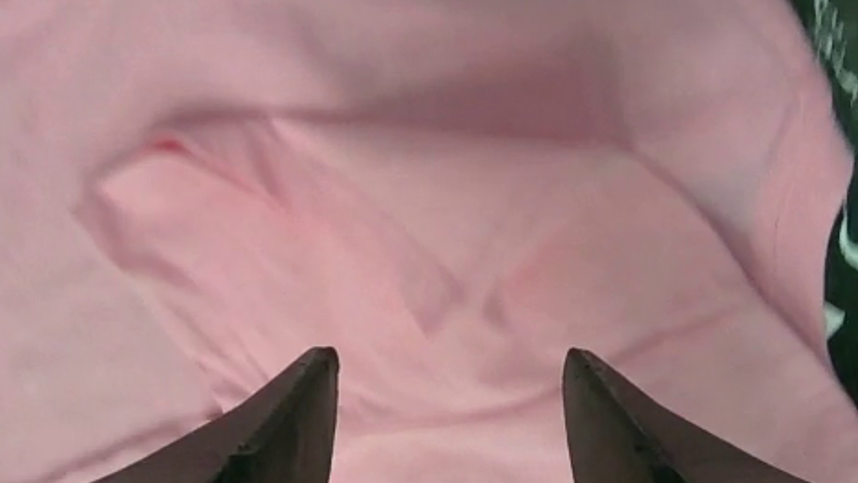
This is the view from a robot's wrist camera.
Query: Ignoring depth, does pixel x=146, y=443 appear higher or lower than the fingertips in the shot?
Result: lower
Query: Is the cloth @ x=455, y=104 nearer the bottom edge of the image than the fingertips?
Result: no
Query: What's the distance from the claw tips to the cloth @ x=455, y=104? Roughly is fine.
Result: 0.11 m
